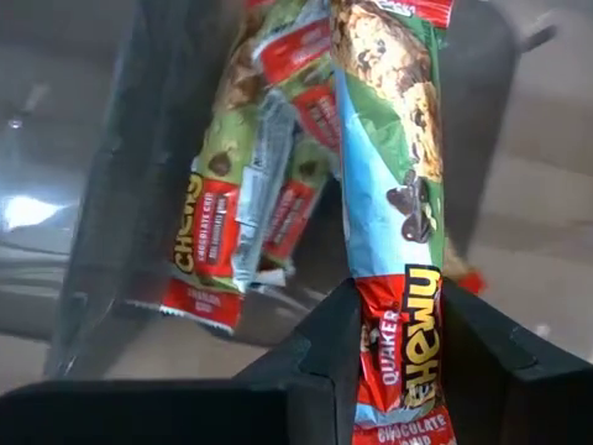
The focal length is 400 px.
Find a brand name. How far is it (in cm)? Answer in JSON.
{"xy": [421, 276], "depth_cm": 9.1}
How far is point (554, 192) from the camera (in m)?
0.193
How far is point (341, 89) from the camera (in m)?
0.095
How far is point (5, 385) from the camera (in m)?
0.175
